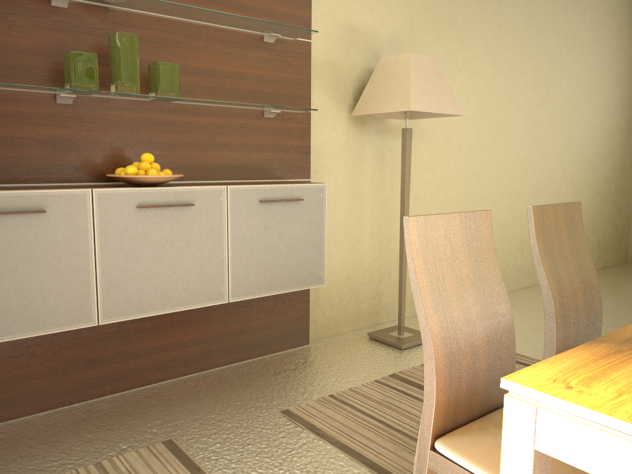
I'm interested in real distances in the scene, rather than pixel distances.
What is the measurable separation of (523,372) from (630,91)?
620 cm

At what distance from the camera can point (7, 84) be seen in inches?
80.8

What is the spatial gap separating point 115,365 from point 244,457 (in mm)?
922

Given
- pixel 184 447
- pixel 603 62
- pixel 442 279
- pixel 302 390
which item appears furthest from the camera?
pixel 603 62

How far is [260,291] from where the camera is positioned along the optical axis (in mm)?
2769

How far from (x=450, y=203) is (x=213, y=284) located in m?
2.32

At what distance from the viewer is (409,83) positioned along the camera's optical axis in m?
3.12

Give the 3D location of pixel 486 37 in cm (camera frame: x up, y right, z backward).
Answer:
(157, 134, -431)

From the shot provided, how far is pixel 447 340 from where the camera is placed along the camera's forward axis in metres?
1.37

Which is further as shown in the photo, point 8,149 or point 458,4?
point 458,4

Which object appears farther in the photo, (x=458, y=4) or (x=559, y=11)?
(x=559, y=11)

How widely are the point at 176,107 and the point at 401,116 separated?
5.30 feet

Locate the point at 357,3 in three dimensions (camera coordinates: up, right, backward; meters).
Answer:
(1.47, 0.26, -3.45)

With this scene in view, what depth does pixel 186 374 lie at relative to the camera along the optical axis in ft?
9.66

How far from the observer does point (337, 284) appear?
11.9ft

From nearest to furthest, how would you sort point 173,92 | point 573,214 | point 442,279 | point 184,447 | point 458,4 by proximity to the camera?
point 442,279
point 573,214
point 184,447
point 173,92
point 458,4

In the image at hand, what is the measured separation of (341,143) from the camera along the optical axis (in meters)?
3.50

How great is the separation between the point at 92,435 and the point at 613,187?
5.76m

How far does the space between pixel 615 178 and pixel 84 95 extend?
5620 mm

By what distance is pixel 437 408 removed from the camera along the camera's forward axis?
1351mm

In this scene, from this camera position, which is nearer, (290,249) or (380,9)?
(290,249)

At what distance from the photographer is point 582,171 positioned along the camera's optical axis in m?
5.52

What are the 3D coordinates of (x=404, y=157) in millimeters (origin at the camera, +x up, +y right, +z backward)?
(495, 553, -3416)
